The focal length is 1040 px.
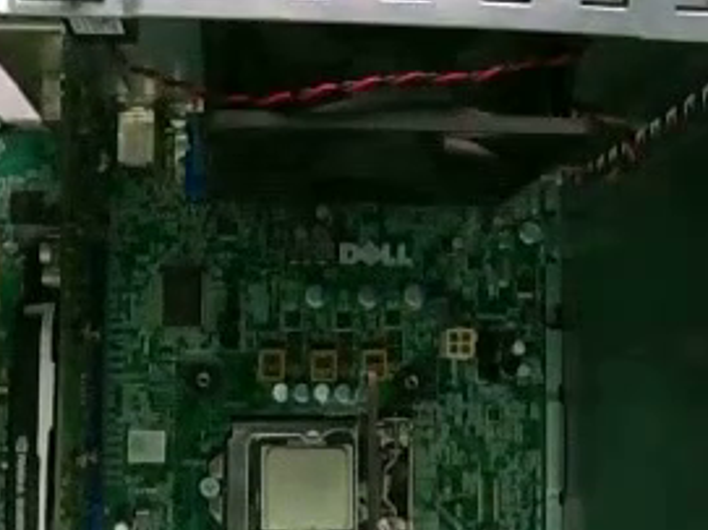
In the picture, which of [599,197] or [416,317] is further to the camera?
[416,317]

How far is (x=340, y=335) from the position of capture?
37.5 cm

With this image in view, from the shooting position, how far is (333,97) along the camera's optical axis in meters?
0.236

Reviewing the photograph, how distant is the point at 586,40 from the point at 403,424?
0.173 metres

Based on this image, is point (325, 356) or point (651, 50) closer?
point (651, 50)

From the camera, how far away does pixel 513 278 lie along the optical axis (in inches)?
15.18

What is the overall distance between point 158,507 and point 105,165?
122mm

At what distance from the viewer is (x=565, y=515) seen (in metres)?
0.379

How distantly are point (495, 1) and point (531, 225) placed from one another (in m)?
0.165

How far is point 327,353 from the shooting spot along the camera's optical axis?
0.368 m

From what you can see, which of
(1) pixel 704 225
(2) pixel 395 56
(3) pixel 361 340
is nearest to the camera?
(2) pixel 395 56

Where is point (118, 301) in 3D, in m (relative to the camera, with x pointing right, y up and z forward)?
(-0.084, -0.013, 0.367)

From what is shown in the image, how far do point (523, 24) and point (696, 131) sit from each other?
0.248ft

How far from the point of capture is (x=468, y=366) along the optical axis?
37.9 centimetres

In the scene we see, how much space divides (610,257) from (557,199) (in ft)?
0.184

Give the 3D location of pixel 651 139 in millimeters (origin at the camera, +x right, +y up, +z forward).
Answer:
(87, 36, 312)

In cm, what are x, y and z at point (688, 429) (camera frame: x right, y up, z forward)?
(9.0, -4.5, 28.0)

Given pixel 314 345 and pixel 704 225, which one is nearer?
pixel 704 225

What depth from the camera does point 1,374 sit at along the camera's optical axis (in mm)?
350

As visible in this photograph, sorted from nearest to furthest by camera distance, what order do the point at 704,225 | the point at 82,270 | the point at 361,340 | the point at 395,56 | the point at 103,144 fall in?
1. the point at 395,56
2. the point at 704,225
3. the point at 82,270
4. the point at 103,144
5. the point at 361,340

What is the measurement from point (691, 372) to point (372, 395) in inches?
4.71

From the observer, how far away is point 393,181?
1.013 feet

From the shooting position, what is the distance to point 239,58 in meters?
0.240
